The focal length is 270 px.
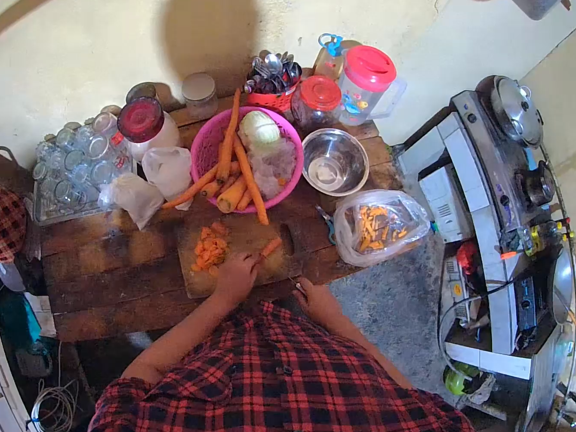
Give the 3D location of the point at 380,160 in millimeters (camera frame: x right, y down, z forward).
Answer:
(278, -162, 743)

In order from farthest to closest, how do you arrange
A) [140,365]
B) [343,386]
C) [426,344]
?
1. [426,344]
2. [140,365]
3. [343,386]

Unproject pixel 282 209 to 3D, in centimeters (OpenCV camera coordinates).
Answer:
(-1.4, -1.6, 65.2)

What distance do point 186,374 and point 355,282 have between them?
4.523 feet

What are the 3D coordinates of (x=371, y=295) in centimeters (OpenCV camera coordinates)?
(50.5, 47.4, 148.7)

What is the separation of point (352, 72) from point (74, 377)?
2017 mm

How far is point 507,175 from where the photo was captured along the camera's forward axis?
3.093 ft

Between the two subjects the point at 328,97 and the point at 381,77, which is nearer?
the point at 381,77

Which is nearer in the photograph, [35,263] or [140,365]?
[140,365]

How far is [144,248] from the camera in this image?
1.931 feet

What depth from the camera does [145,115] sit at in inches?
18.13

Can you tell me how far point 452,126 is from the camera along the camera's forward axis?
3.842ft

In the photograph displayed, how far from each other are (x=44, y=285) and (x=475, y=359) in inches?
85.52

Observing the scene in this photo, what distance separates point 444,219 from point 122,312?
1.785 m

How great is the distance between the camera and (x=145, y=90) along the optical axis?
0.534 m

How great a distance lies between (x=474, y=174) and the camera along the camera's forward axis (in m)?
1.087

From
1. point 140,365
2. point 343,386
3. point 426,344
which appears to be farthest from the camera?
point 426,344

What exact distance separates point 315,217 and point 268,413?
1.707 feet

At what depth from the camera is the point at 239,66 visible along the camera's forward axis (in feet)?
2.034

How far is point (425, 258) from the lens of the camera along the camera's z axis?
1613 millimetres

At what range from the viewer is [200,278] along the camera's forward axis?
0.574 meters

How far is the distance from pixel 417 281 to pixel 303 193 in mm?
1284
